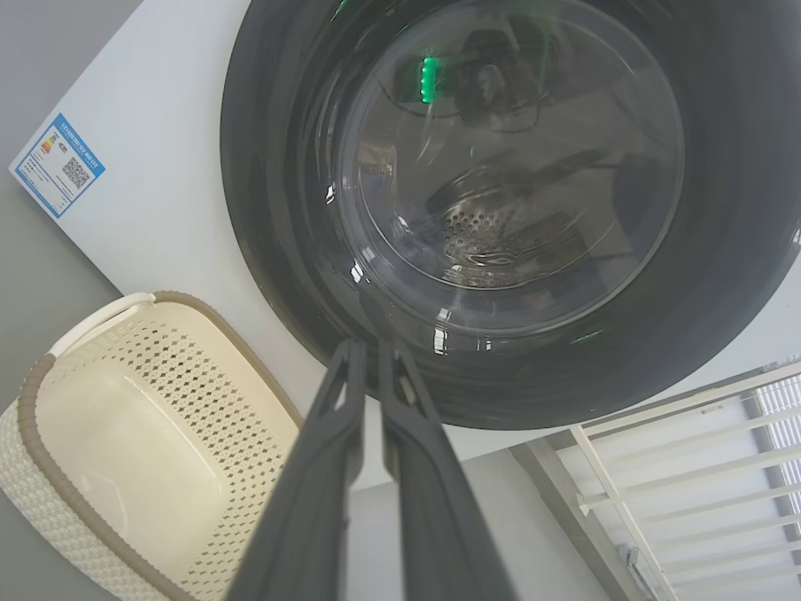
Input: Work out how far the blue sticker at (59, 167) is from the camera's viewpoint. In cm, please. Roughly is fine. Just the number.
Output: 46
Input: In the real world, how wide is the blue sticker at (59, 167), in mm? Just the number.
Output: 72
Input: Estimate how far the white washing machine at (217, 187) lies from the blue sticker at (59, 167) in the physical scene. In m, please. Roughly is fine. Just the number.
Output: 0.19
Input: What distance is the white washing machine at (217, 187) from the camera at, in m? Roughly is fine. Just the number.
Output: 0.43
